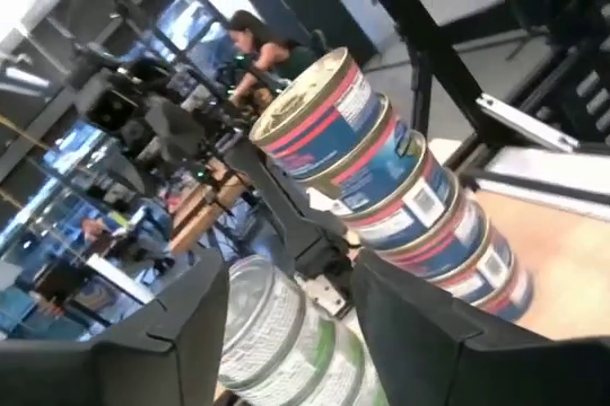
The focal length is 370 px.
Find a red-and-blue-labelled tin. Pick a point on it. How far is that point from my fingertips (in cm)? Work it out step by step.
Where the fingertips would meet: pixel (289, 270), depth ≈ 11.0 cm
Red-and-blue-labelled tin: pixel (391, 224), depth ≈ 24.3 cm
Ahead = object depth − fingertip depth = 24.3 − 11.0 = 13.3 cm
Right of the fingertips ≈ 8.0 cm
Down from the fingertips ≈ -0.7 cm
Distance = √(ahead² + right² + down²) = √(13.3² + 8.0² + (-0.7)²) = 15.5 cm
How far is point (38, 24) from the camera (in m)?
3.573
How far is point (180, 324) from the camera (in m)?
0.064
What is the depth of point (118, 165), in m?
0.386
